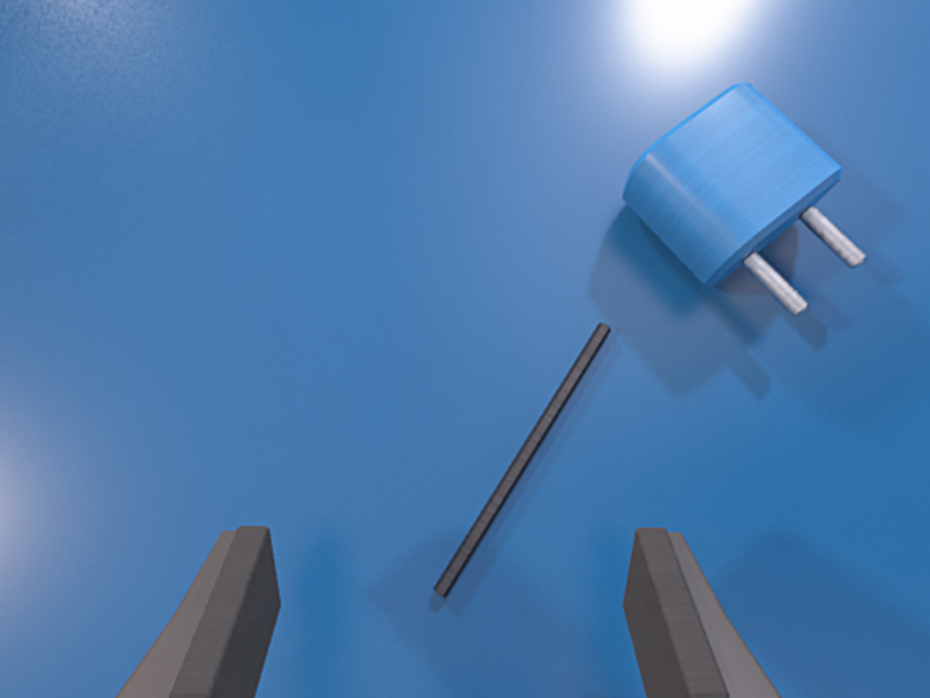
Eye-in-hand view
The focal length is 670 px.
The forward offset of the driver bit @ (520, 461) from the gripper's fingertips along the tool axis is 3 centimeters.
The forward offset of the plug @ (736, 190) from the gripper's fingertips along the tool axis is 5 centimeters.
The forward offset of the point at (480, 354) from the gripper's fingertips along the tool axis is 5 centimeters.
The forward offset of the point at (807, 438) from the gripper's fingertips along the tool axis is 3 centimeters.
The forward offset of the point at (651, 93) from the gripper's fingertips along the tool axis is 10 centimeters.
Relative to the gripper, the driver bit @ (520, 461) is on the right.
